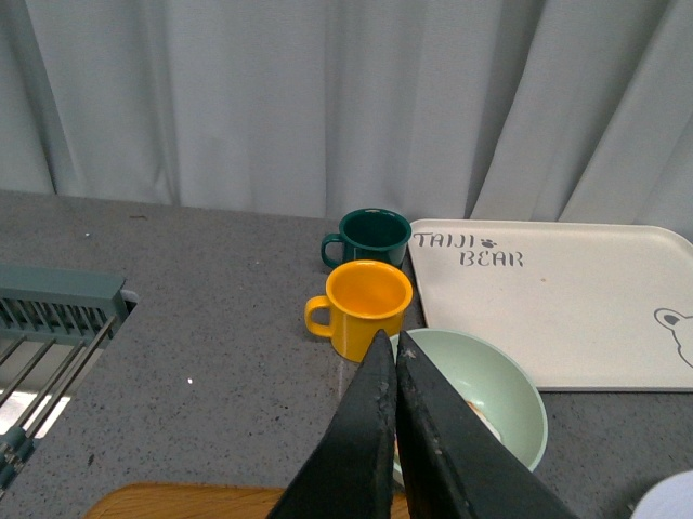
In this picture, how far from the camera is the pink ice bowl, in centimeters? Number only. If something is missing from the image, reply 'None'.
None
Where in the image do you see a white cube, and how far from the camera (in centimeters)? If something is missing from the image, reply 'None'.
None
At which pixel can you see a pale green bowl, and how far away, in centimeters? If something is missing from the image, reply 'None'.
(506, 389), 33.5 cm
